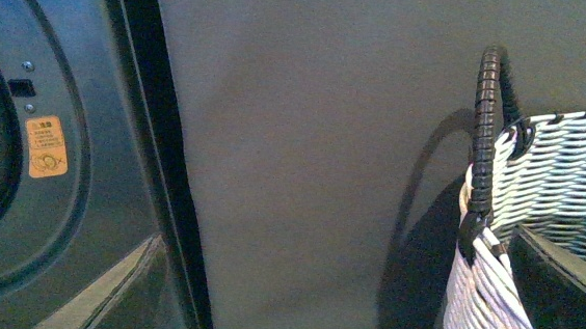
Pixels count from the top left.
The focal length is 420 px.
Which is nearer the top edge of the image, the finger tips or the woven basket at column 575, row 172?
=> the woven basket at column 575, row 172
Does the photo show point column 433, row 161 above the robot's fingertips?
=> yes
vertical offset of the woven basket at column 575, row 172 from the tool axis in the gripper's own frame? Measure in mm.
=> down by 153 millimetres
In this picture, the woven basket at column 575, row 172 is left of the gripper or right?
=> right
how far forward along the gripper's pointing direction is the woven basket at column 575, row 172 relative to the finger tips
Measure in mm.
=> 259 millimetres
